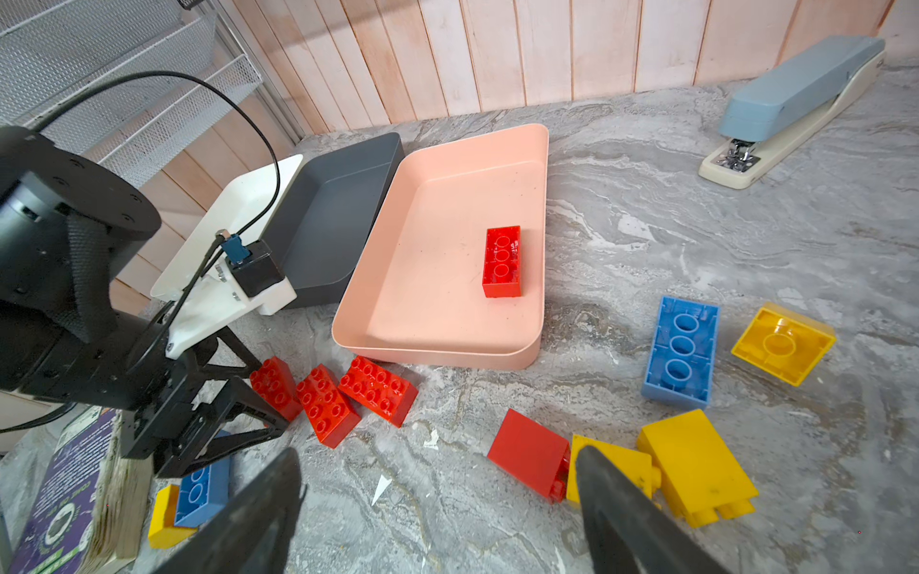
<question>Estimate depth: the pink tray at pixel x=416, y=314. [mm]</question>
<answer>316 mm</answer>
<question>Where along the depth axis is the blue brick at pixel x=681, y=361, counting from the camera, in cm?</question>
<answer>19.7 cm</answer>
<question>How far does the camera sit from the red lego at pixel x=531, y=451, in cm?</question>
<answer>18.9 cm</answer>
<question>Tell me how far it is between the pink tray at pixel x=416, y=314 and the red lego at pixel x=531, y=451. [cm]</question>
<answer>16.1 cm</answer>
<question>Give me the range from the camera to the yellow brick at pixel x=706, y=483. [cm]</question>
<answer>15.5 cm</answer>
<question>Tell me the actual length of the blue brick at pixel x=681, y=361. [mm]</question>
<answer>66 mm</answer>
